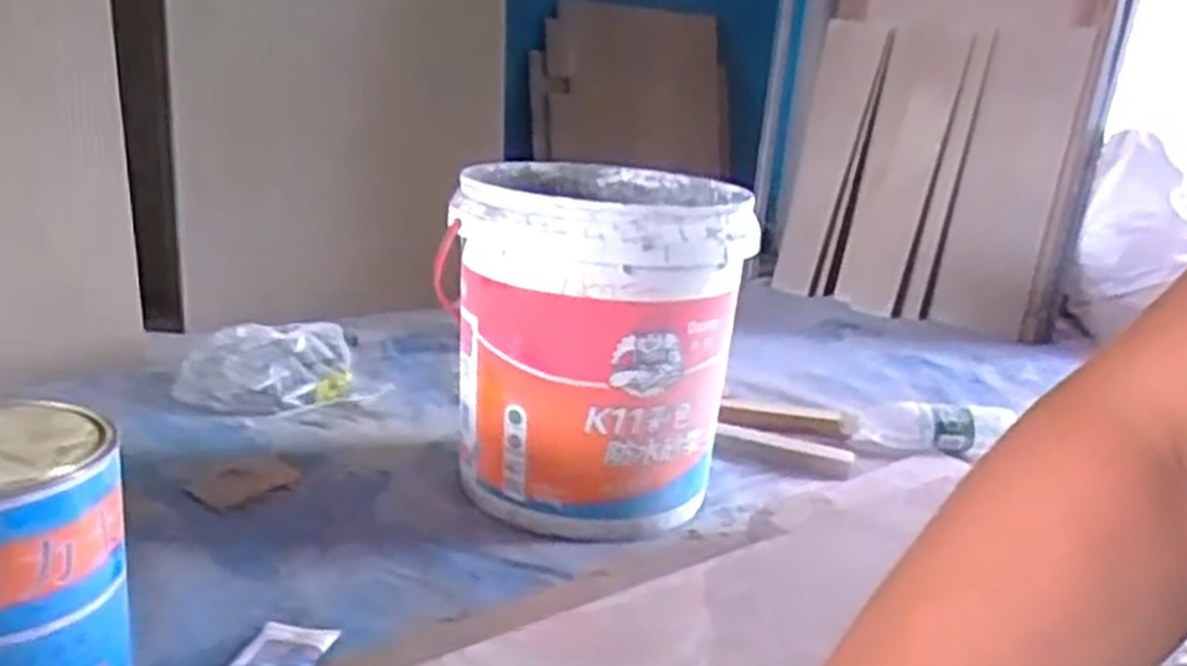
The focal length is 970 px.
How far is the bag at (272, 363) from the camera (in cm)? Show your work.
Opposite edges: (178, 370), (351, 367)
True size ≈ 22.6 cm
Size in the image = √((351 - 178)² + (370 - 367)²) = 173 px
Depth = focal length · true size / size in the image = 970 · 22.6 / 173 = 126.7 cm
